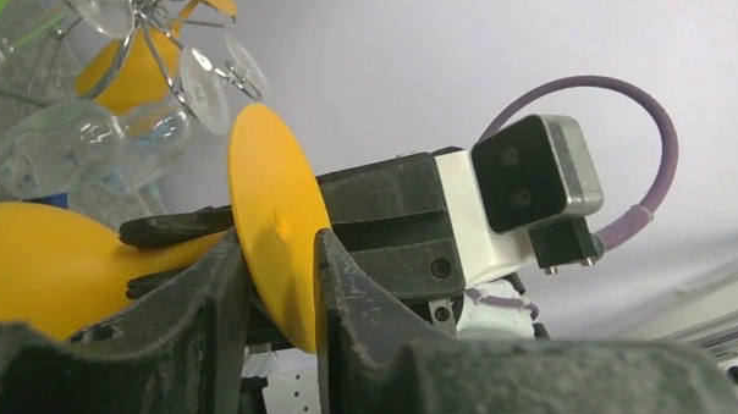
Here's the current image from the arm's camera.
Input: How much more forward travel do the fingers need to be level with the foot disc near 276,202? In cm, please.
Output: 0.7
